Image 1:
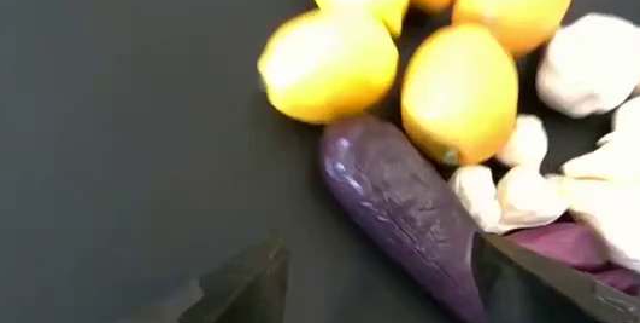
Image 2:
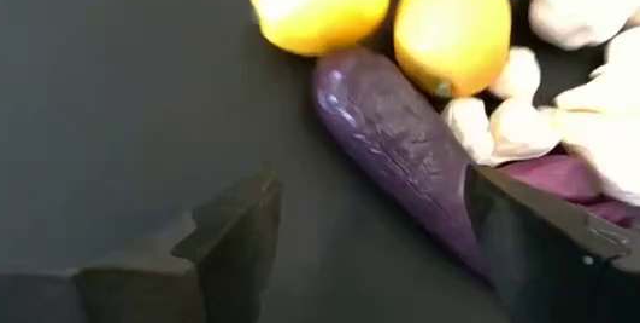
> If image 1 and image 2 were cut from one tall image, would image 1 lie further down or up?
Up.
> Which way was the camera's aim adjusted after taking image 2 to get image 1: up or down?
Up.
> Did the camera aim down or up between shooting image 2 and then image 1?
Up.
